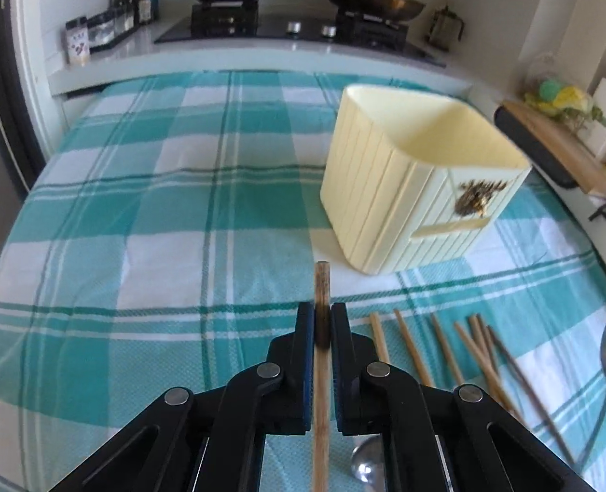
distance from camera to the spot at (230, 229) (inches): 10.8
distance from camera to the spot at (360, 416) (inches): 2.7
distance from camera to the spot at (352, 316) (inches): 9.3
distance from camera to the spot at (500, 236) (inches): 12.6
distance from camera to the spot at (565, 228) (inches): 14.2
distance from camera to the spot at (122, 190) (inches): 11.4
